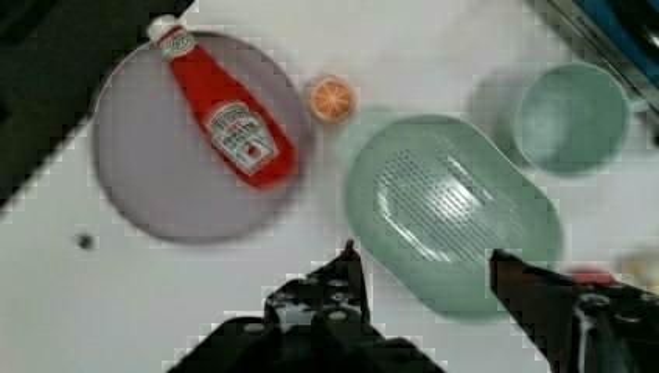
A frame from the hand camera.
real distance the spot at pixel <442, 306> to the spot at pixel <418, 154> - 17.0 cm
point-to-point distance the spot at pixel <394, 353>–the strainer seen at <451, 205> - 47.6 cm
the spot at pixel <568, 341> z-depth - 12.8 cm
